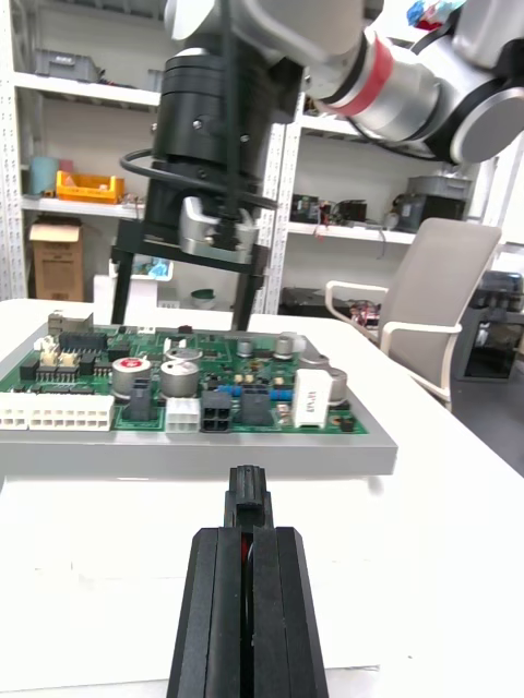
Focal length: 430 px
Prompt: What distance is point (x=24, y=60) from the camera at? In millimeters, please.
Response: 2132

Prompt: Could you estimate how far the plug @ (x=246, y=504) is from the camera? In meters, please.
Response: 0.117

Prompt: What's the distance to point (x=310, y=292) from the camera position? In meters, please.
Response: 2.880

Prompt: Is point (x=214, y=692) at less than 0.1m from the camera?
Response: yep

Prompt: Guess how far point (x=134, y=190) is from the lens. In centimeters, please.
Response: 257.8

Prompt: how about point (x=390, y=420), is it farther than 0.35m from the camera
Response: yep

